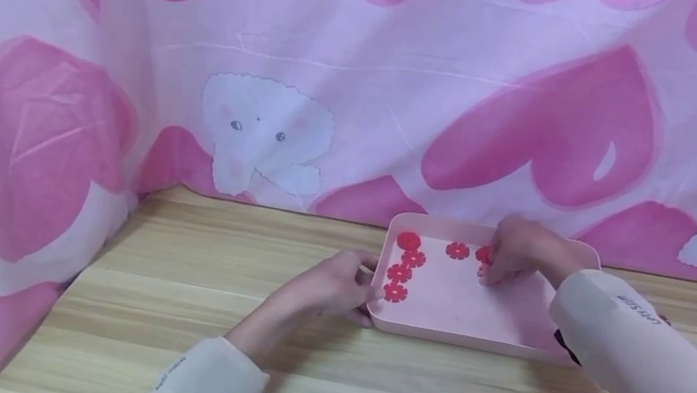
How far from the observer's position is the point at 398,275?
1.794 ft

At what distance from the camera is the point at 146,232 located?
1.984ft

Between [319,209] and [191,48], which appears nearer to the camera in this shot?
[191,48]

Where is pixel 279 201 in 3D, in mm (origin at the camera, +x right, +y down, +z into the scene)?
(-95, 9, 624)

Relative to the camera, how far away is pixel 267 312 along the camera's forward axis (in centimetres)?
36.1

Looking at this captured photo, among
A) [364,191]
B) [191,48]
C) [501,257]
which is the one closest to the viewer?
[501,257]

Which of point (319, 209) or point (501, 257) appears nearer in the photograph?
point (501, 257)

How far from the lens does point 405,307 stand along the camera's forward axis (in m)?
0.51

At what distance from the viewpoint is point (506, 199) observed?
0.54 metres

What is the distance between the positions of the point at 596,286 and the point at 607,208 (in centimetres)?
22.1

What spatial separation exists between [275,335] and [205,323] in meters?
0.18

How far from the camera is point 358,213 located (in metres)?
0.60

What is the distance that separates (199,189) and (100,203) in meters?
0.14

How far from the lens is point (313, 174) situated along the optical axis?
0.58m

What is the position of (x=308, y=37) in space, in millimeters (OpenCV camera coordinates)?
(-38, -172, 470)

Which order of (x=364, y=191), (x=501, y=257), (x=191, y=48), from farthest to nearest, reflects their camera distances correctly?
1. (x=364, y=191)
2. (x=191, y=48)
3. (x=501, y=257)

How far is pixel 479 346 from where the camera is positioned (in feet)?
1.53

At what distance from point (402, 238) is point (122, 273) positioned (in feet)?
1.16

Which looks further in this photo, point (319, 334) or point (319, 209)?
point (319, 209)

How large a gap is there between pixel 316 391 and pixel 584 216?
1.297 ft

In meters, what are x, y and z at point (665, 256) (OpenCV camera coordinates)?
(0.408, 0.083, 0.524)

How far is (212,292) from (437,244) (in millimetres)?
295

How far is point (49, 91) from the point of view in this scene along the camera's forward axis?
0.44 m
